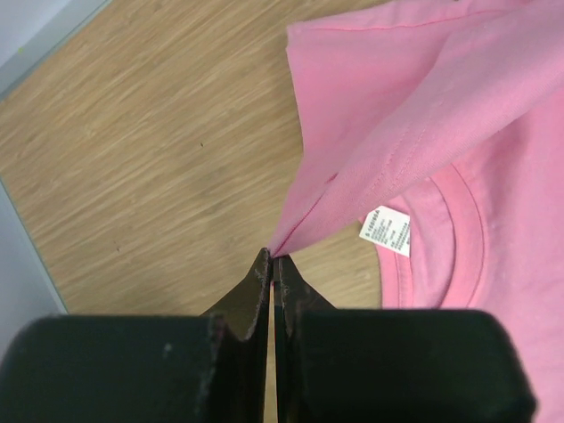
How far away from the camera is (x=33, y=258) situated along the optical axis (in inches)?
17.67

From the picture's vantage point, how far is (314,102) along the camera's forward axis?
0.280 m

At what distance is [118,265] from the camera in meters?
0.370

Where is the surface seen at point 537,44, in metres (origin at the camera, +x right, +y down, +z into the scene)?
(0.152, -0.100, 0.206)

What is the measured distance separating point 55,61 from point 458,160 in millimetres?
387

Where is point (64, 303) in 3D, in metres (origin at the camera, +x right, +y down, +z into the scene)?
(-0.254, 0.107, 0.404)

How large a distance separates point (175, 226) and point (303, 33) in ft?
0.676

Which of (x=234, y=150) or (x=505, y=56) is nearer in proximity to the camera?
(x=505, y=56)

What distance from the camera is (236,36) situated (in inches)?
11.40

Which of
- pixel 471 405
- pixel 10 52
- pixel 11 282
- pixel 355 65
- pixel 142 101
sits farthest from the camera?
pixel 11 282

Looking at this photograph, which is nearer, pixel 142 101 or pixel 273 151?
pixel 273 151

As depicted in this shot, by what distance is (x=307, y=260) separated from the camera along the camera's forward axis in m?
0.305

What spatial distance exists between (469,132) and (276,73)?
0.509 ft

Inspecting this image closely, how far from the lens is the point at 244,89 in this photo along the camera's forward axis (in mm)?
295

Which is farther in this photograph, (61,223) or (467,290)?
(61,223)

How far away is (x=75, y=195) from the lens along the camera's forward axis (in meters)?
0.371

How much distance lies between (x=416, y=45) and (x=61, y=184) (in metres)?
0.369

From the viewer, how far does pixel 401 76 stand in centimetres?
25.9

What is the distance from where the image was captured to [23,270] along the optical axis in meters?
0.444

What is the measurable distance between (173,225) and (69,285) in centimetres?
16.5

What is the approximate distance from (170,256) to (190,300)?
0.158 feet

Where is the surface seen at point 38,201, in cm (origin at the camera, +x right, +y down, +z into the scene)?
(-27.3, -1.1, 38.9)

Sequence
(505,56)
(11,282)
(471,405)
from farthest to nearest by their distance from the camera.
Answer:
(11,282) > (505,56) > (471,405)
